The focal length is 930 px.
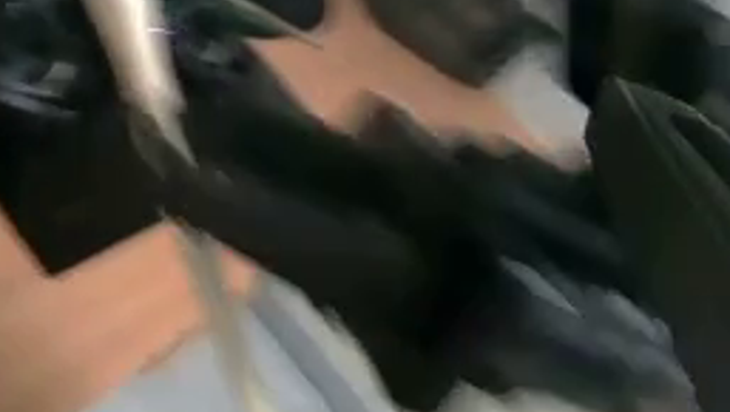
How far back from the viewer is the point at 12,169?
29.81 inches

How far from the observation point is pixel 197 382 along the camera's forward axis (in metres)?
2.067

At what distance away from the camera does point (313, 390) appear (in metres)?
2.295

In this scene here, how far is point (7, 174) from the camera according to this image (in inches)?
29.27

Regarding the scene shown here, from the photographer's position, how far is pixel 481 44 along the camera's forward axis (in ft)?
6.200

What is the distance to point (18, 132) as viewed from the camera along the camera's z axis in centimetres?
79.9

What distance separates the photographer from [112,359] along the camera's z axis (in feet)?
2.359

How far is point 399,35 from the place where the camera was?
6.246 feet

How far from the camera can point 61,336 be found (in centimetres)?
68.2
